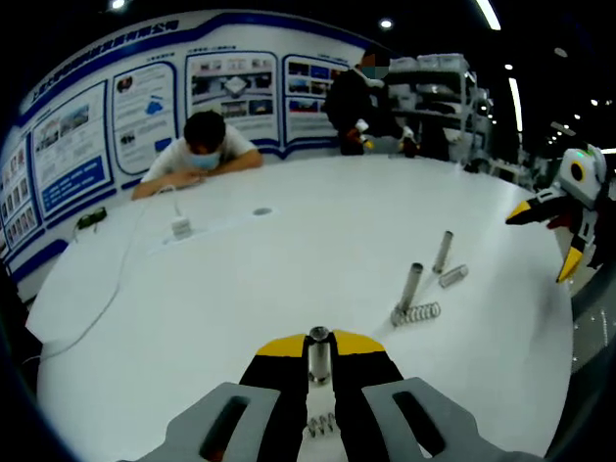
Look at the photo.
Does the point at 314,167 or the point at 267,156 sit farther from the camera? Answer in a sentence.
=> The point at 267,156 is farther.
How much farther from the camera is the point at 452,228 than the point at 452,347? Answer in a sentence.
=> The gap is 0.204 metres.
At what distance from the camera does the point at 366,273 appear? Answer in a sentence.
=> The point at 366,273 sits about 0.244 metres away.
Is the point at 237,98 farther from the camera than the point at 238,163, or is it the other way around? Answer in a sentence.
=> The more distant is the point at 237,98.
Please estimate how far the point at 238,163 lies from the point at 452,228. Tell me briefly.
=> Estimated: 0.875 metres.
